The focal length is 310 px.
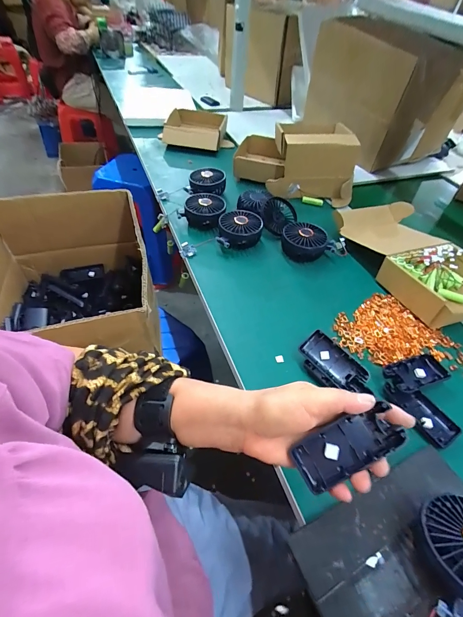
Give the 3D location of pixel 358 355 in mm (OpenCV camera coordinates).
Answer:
(191, 70, 461)

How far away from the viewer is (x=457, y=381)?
0.45 m

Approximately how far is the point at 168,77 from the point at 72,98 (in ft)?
2.95

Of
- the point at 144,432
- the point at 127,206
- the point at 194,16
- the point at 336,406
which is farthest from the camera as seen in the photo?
the point at 194,16

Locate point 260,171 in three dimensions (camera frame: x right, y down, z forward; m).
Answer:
(0.074, -0.346, 0.778)

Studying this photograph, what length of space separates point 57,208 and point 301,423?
2.013ft

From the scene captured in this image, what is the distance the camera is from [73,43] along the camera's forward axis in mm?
1599

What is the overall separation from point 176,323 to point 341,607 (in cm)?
61.6

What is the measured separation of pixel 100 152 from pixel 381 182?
1.84 metres

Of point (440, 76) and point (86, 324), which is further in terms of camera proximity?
point (440, 76)

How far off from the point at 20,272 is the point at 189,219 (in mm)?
387

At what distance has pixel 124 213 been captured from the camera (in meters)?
0.66

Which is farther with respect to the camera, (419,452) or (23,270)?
(23,270)

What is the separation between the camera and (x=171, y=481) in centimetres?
26.8

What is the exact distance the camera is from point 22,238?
25.50 inches

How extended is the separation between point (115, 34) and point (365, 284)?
211.4 cm

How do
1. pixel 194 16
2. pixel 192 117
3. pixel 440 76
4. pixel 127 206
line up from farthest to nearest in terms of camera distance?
pixel 194 16 → pixel 192 117 → pixel 440 76 → pixel 127 206

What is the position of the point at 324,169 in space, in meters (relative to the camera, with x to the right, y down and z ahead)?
(0.216, -0.323, 0.716)

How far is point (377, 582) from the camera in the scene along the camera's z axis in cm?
27.8

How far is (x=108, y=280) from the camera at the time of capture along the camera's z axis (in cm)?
69.9

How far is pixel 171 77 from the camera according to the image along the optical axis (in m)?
1.62

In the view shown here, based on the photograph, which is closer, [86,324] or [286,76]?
[86,324]

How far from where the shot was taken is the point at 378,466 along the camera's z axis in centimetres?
25.9
